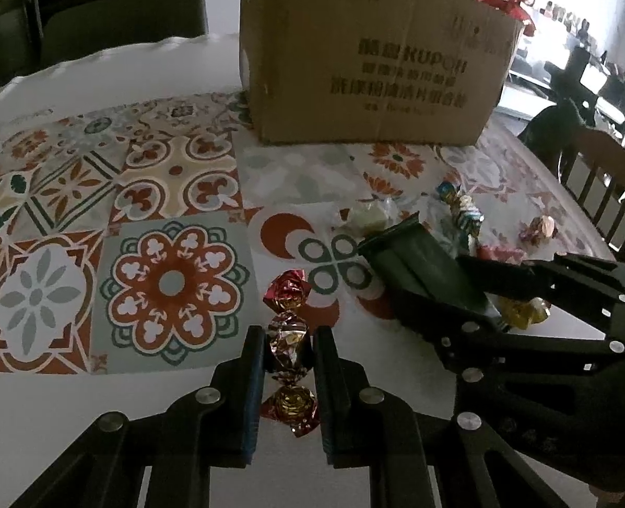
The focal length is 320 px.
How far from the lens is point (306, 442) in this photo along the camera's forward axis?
0.121 m

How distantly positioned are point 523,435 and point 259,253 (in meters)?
0.155

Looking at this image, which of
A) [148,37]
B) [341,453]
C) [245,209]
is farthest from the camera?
[148,37]

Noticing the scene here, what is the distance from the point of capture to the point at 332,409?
0.074m

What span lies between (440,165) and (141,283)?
0.257m

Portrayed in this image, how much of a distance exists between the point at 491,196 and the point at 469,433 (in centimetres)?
24.9

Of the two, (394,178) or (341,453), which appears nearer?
(341,453)

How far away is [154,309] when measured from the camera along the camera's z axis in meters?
0.148

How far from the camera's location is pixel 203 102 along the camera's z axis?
0.945 feet

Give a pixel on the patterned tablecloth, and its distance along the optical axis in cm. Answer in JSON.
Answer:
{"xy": [166, 192], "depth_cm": 20.1}

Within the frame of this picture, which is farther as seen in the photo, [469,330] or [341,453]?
[469,330]

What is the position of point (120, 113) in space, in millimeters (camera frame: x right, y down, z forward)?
(-196, -147, 266)

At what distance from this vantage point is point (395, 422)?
6.4 centimetres

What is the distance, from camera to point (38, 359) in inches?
4.53

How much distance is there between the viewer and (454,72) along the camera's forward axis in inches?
8.66

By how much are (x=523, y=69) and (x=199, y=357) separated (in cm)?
337.4

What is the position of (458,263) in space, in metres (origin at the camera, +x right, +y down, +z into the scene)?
(0.084, 0.006, 0.172)

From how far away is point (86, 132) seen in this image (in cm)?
24.1
